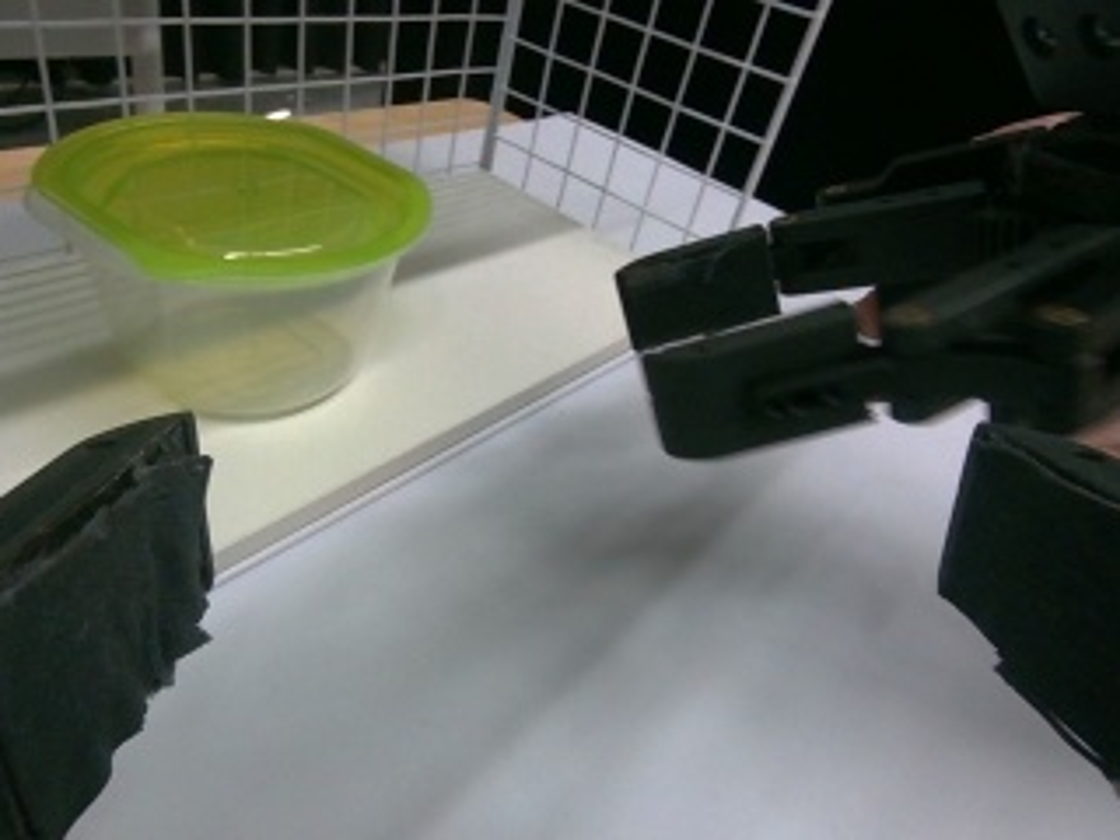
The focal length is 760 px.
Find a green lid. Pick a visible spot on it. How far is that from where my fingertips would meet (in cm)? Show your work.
Where the fingertips would meet: pixel (569, 471), depth ≈ 11.4 cm
Green lid: pixel (229, 197), depth ≈ 24.6 cm
Ahead = object depth − fingertip depth = 24.6 − 11.4 = 13.2 cm
Right of the fingertips ≈ -9.9 cm
Down from the fingertips ≈ -8.0 cm
Total distance = √(ahead² + right² + down²) = √(13.2² + (-9.9)² + (-8.0)²) = 18.3 cm
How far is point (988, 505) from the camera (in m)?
0.083
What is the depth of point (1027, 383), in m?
0.125
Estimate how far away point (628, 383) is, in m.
0.324
